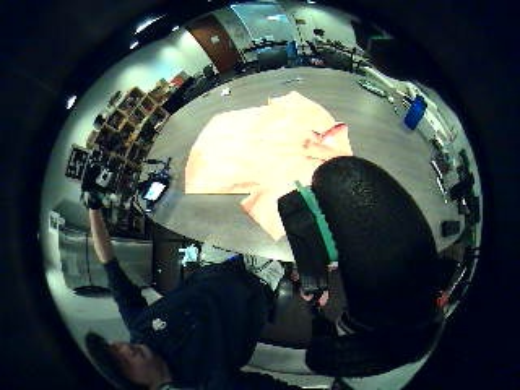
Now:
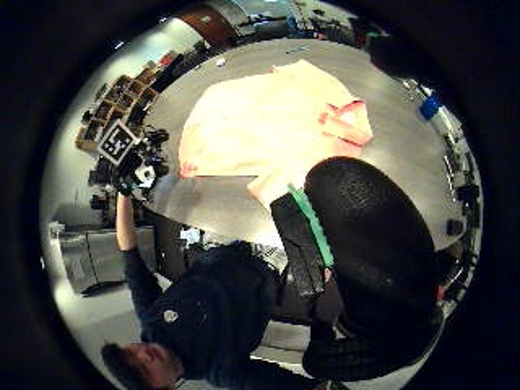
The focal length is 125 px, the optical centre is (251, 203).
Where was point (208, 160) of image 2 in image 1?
[209, 179]
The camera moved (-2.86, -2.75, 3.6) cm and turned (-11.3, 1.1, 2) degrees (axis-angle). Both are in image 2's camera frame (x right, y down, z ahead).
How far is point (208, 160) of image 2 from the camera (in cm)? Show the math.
In image 1: (209, 179)
Lens distortion: small
Without the rotation = (209, 179) rotated by (11.3, -1.1, -2) degrees = (202, 153)
Disparity in y = 153 - 160 = -7 px, too small to triangulate
Estimated depth: about 37.0 cm
